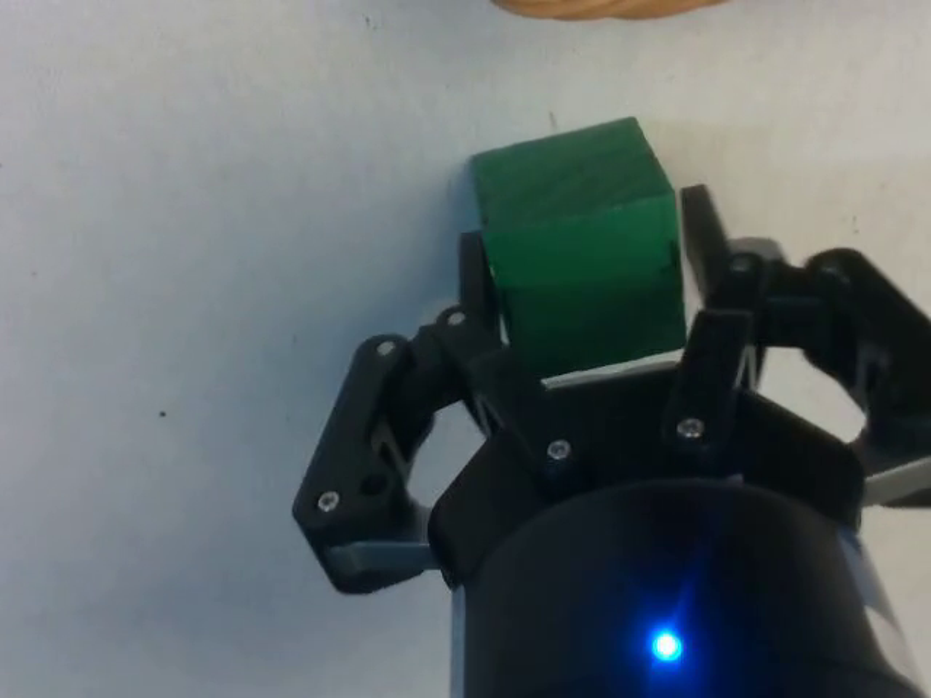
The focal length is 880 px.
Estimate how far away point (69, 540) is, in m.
0.353
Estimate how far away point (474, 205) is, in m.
0.271
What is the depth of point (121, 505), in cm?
34.3
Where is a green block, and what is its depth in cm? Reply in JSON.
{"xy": [575, 181], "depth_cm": 23.4}
